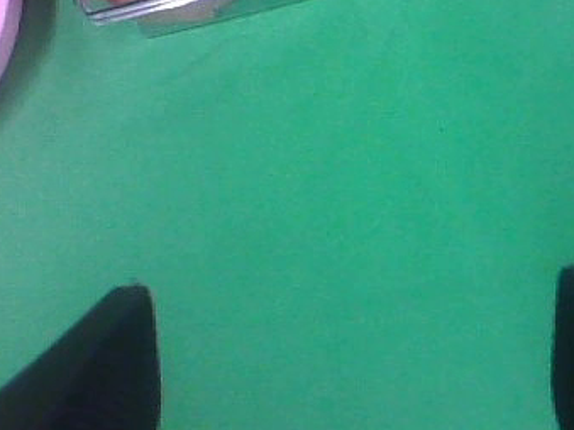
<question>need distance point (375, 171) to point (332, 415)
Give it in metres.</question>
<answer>0.101 m.</answer>
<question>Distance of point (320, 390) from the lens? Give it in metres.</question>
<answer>0.358 m.</answer>
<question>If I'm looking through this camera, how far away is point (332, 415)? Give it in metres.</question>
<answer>0.356 m.</answer>
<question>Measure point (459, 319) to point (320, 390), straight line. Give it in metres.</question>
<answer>0.064 m.</answer>
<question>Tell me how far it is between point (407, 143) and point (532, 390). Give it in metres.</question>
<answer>0.110 m.</answer>
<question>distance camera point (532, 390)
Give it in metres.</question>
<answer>0.337 m.</answer>
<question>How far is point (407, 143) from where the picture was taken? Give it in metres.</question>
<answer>0.358 m.</answer>
